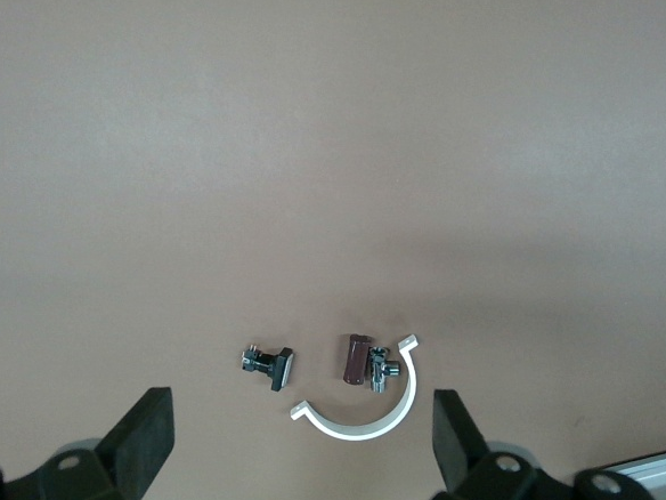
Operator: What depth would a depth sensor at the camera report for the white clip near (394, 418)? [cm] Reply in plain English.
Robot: Looks like 59.6 centimeters.
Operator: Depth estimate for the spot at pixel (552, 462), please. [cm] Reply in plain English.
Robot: Around 63.2 centimeters.
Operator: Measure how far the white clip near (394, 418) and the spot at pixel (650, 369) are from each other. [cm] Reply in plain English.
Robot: Roughly 36.5 centimeters.
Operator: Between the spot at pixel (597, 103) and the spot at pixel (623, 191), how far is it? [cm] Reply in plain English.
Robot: Close to 11.9 centimeters.
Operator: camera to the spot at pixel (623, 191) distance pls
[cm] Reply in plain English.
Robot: 57.3 centimeters, roughly.
